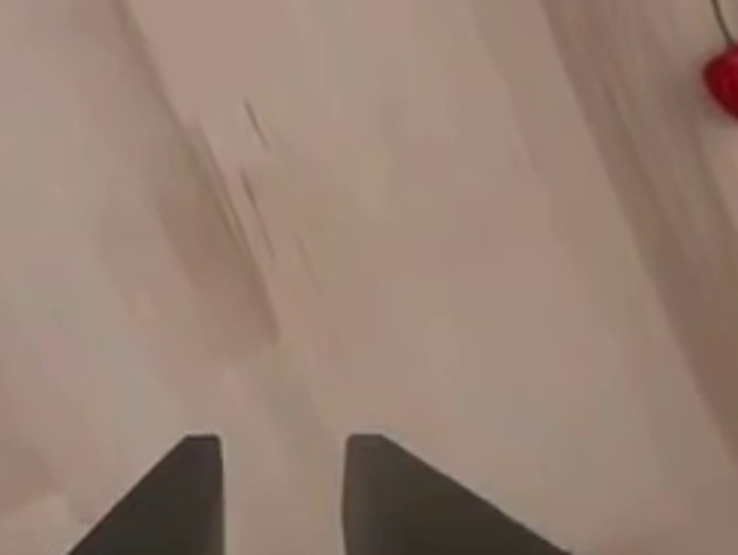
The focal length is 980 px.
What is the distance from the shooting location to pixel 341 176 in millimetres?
310

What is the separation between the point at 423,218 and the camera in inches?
12.28

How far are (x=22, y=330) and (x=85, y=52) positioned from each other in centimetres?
9.4

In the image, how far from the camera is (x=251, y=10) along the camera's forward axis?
0.992 feet

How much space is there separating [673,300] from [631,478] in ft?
0.191

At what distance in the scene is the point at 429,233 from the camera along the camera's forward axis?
312mm

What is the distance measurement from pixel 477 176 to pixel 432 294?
1.53 inches

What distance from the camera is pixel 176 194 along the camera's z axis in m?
0.309

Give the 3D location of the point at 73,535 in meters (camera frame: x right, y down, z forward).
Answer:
(-0.102, 0.090, 0.323)

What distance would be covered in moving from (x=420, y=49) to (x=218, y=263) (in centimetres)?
9.1

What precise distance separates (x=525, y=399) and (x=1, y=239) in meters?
0.179

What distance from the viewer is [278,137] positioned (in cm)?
30.7

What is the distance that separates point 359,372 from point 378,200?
0.055 metres

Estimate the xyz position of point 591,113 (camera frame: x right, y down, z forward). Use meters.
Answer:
(0.065, -0.049, 0.309)

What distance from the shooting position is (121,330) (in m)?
0.314

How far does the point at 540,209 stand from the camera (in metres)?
0.312

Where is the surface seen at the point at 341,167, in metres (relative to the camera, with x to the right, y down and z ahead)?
(-0.010, -0.034, 0.309)

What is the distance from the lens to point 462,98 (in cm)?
30.7
